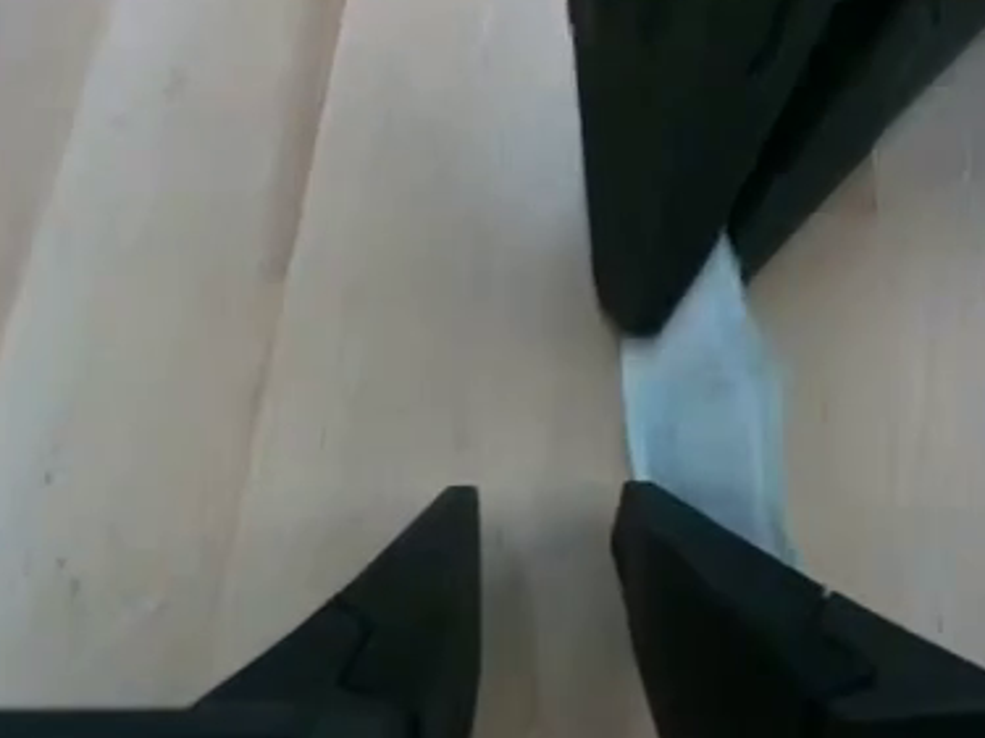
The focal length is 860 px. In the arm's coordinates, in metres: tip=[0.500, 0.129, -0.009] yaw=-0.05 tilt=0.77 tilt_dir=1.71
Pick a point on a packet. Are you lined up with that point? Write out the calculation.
Packet: at (707, 418)
Where the gripper would land if lowered vertically: (573, 534)
Offset right in the picture ≈ 0.017 m
Offset up in the picture ≈ 0.013 m
Picture right, in the arm's axes = (cos(yaw), sin(yaw)) = (cos(-0.05), sin(-0.05)) = (0.999, -0.050)
Picture up, in the arm's axes = (-sin(yaw), cos(yaw)) = (0.050, 0.999)
Move = offset right * picture right + offset up * picture up = 0.017 * (0.999, -0.050) + 0.013 * (0.050, 0.999) = (0.018, 0.012) m
New position = tip + move = (0.500, 0.129) + (0.018, 0.012) = (0.518, 0.141) m
Length of the move = sqrt(0.018^2 + 0.012^2) = 0.022 m
Lined up (within 0.02 m)? 0.022 >= 0.02, so no
